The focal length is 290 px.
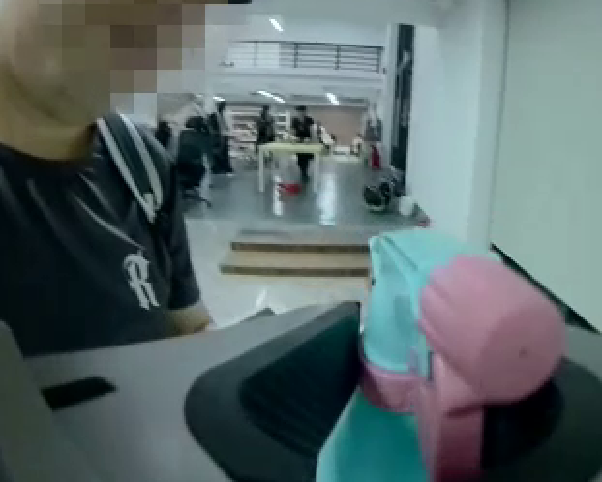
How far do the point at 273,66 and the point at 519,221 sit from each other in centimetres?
605.7

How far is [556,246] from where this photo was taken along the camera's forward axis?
127.6 centimetres

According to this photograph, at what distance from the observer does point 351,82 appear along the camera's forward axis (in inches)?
227.11

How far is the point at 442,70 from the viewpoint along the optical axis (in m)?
2.557

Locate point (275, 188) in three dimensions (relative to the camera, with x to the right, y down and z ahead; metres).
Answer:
(-0.453, -0.886, 5.190)

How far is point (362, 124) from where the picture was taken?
6239 millimetres

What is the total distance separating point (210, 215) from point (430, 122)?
329.4cm

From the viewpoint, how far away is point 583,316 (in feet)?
3.533

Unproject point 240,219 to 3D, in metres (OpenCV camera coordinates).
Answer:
(-0.830, -0.278, 4.230)

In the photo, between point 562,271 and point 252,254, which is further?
point 252,254

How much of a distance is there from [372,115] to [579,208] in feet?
18.802

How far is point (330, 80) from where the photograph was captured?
19.105ft

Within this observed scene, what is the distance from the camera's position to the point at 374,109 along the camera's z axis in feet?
19.617

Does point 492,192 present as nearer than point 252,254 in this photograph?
Yes

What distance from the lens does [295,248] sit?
3602 millimetres

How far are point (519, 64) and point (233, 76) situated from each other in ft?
20.179

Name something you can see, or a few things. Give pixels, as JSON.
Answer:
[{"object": "pink nozzle", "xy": [490, 333]}, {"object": "teal trigger", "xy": [372, 481]}]

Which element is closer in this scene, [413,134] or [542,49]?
[542,49]
